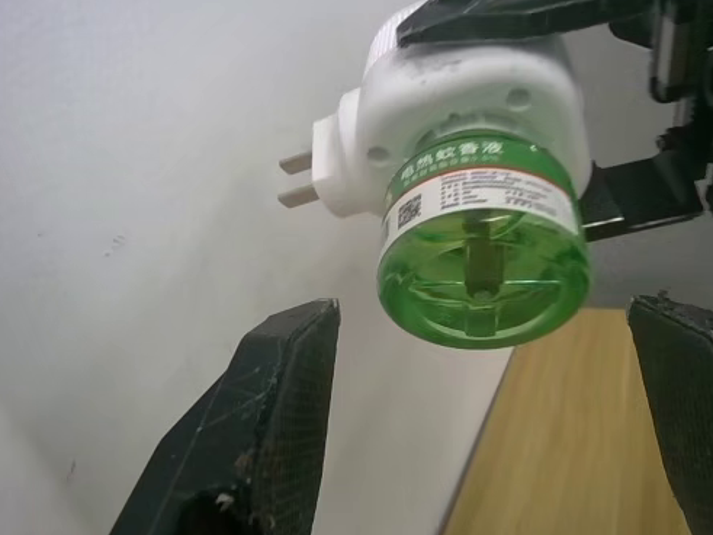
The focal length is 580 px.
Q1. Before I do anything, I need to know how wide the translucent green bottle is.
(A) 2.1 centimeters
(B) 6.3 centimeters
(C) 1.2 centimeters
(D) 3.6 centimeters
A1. D

